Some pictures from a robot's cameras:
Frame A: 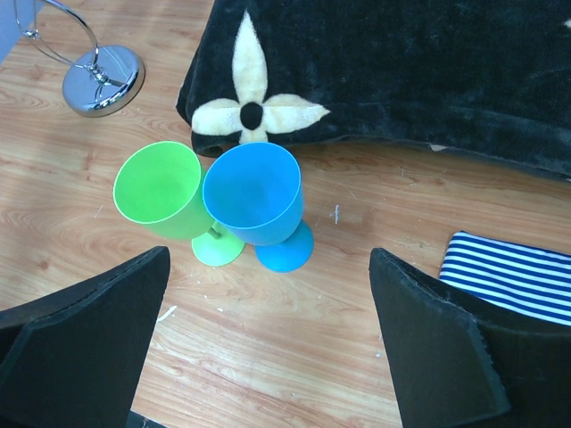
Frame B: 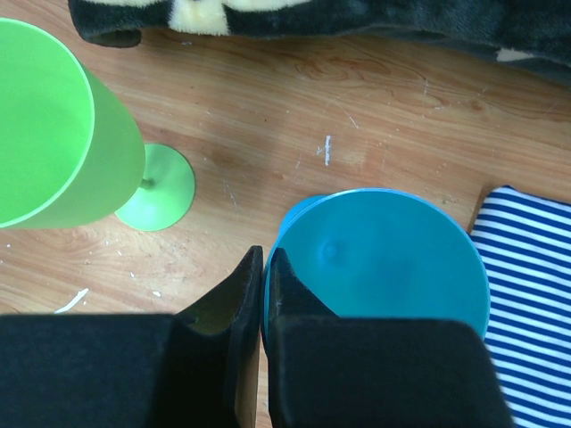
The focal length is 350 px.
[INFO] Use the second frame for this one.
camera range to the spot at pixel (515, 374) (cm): 27.0
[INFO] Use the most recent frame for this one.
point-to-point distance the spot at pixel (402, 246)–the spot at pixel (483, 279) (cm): 3.7
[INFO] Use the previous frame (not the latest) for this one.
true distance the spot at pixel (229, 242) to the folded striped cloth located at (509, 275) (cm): 32.4
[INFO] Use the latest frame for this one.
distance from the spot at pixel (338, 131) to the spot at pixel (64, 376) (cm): 28.9
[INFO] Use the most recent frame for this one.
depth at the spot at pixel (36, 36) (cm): 13.7
